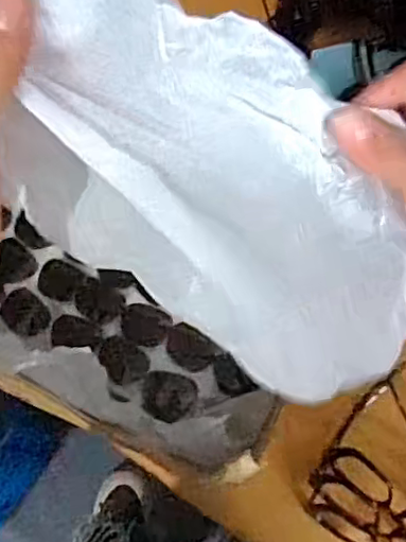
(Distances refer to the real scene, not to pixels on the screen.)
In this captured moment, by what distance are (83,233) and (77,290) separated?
33.5 centimetres

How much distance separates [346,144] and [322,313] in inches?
3.54

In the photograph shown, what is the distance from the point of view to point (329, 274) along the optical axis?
0.336 meters

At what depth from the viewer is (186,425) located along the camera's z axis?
0.603m

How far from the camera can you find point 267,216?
31.4 centimetres

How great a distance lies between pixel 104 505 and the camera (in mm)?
1284

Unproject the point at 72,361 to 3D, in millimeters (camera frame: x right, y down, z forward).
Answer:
(-116, 80, 589)

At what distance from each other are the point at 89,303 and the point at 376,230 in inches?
15.12

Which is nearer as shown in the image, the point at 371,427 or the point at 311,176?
the point at 311,176

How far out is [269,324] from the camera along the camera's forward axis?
344 millimetres

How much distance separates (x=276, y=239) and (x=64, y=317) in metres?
0.372

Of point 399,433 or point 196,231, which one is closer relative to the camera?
point 196,231

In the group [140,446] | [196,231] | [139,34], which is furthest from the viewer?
[140,446]

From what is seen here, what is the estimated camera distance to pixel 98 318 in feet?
2.121

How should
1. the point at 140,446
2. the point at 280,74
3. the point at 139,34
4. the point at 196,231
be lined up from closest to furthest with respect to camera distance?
the point at 139,34, the point at 280,74, the point at 196,231, the point at 140,446

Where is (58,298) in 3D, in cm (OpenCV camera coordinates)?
(-14.5, 2.7, 66.2)

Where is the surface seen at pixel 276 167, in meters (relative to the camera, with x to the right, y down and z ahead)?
(0.034, -0.048, 0.303)

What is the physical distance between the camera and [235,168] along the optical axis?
0.989 feet

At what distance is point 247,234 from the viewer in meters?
0.318

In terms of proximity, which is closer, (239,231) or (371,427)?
(239,231)

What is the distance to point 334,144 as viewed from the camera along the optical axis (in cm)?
30.8

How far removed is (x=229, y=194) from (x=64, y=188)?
80 millimetres

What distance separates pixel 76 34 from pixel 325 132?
0.405 ft
